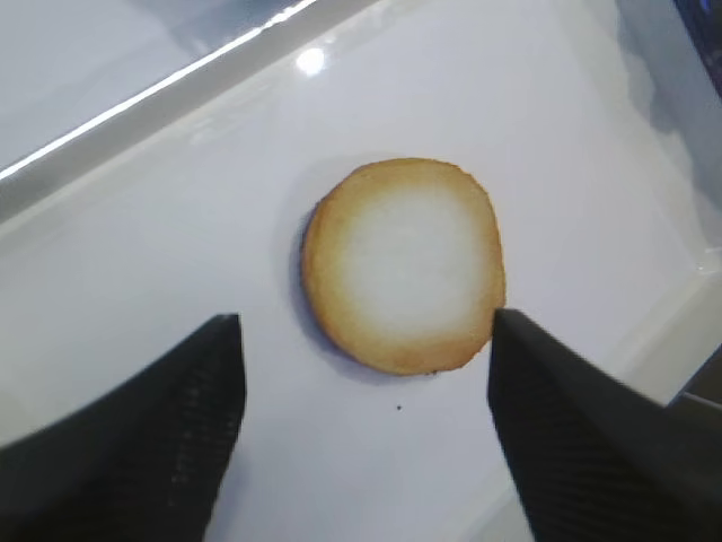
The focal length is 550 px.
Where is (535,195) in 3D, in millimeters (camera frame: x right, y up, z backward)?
(89, 25, -284)

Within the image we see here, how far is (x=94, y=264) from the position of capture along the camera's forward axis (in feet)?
0.685

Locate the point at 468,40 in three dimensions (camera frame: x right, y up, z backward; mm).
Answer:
(51, 99, -269)

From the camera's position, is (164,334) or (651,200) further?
(651,200)

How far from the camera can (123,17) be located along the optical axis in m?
0.213

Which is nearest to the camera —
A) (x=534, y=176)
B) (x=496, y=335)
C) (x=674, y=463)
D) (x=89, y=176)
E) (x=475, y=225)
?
(x=674, y=463)

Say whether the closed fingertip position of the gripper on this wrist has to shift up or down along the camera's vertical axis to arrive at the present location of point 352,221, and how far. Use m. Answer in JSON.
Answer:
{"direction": "up", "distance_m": 0.038}

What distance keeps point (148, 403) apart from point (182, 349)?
20 mm

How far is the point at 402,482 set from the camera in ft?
0.838

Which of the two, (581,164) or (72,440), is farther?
(581,164)

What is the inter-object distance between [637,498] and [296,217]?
19.0 centimetres

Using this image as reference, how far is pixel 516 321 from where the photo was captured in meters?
0.112

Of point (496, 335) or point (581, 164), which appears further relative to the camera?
point (581, 164)

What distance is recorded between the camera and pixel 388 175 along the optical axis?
0.782 feet

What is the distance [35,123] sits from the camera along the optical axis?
202 millimetres

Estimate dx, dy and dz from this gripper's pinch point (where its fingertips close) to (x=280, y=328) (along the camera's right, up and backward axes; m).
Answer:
(-0.036, -0.007, -0.113)

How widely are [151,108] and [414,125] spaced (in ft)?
0.378

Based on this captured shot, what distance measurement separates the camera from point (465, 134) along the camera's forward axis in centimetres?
26.9

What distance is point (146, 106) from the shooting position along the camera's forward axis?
202mm

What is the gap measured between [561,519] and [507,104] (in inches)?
8.91

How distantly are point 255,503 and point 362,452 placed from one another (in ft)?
0.163

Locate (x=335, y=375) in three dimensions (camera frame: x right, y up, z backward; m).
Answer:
(-0.012, -0.057, -0.243)

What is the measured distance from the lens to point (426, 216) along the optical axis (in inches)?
9.76

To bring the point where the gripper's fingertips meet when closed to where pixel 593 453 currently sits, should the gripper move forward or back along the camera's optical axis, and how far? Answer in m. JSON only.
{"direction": "back", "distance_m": 0.048}

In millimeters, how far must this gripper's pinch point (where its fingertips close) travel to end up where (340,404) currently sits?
130

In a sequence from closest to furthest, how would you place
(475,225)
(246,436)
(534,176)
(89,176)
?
1. (89,176)
2. (246,436)
3. (475,225)
4. (534,176)

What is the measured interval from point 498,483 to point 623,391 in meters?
0.215
